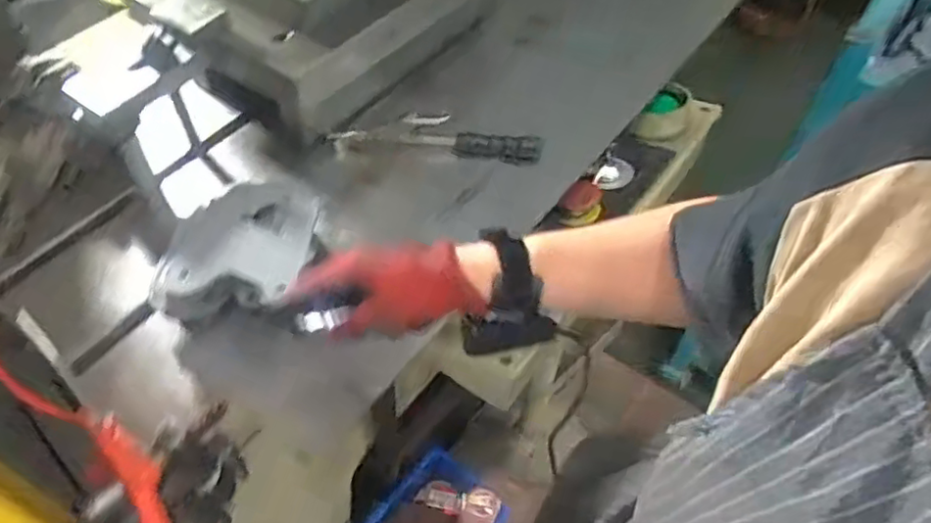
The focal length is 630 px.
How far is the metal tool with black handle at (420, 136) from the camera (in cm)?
77.7
